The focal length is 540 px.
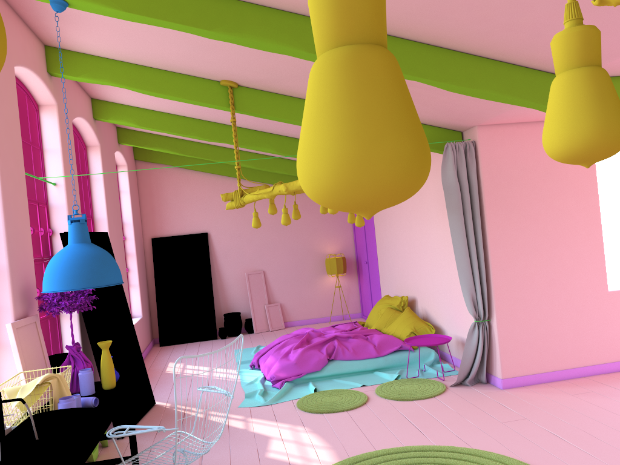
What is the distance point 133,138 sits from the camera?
935 centimetres

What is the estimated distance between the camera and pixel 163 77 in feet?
18.8

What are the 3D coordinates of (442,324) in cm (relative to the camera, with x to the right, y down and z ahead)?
(184, 119, 745)

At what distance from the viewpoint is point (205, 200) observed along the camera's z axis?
11.4m

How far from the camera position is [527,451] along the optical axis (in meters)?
4.31

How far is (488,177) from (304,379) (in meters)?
3.42

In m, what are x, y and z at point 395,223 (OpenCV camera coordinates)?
(1.43, -0.25, 9.02)

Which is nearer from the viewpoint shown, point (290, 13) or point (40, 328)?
point (290, 13)

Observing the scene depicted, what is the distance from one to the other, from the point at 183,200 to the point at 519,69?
832 cm

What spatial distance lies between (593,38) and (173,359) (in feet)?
31.0

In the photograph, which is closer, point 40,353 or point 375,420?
point 40,353

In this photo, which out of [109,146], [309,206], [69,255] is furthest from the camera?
[309,206]

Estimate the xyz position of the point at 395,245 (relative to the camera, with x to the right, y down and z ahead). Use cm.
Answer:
(145, 12, 910)

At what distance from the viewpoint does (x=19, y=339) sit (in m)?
4.00

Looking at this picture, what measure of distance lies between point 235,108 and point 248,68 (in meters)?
0.66

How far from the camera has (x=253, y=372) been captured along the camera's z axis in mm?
7790

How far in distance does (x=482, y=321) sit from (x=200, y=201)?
7006 mm

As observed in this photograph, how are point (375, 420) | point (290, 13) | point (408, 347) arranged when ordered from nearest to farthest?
point (290, 13) → point (375, 420) → point (408, 347)

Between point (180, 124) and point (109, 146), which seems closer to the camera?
point (180, 124)

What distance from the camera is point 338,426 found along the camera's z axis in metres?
5.29

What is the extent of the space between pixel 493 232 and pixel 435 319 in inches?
83.7

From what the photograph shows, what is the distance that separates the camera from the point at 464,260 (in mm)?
5999

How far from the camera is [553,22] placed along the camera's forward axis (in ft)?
11.3
